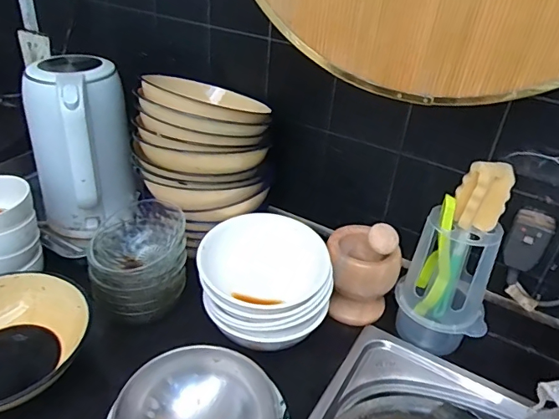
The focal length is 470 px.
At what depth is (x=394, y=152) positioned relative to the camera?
0.649 metres

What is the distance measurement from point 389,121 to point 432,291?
0.228 m

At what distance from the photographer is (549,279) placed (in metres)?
0.617

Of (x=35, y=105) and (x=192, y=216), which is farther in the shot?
(x=35, y=105)

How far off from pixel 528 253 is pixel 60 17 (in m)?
0.906

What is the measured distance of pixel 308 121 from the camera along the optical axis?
65.4cm

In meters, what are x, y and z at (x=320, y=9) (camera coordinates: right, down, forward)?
(0.040, -0.195, 0.456)

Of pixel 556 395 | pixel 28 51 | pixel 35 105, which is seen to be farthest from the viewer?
pixel 28 51

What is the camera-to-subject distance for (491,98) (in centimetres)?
45.5

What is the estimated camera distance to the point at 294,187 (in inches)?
27.38

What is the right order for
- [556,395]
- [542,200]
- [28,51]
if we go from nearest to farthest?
[556,395] < [542,200] < [28,51]

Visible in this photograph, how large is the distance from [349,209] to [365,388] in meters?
0.247

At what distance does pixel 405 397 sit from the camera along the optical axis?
23.06 inches

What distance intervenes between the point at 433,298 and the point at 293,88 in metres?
0.327

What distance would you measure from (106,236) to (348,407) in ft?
1.252

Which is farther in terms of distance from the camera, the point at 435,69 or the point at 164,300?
the point at 164,300

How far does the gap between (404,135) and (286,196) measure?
19.0 cm

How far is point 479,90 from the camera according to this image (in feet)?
1.485

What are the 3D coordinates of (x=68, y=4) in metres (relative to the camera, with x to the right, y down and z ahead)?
(-0.390, -0.379, 0.855)

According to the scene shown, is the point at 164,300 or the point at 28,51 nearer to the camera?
the point at 164,300

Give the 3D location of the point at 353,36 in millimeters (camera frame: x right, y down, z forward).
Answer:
(72, -170, 459)

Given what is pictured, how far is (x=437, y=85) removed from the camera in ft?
1.507

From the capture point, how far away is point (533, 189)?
56.4 cm
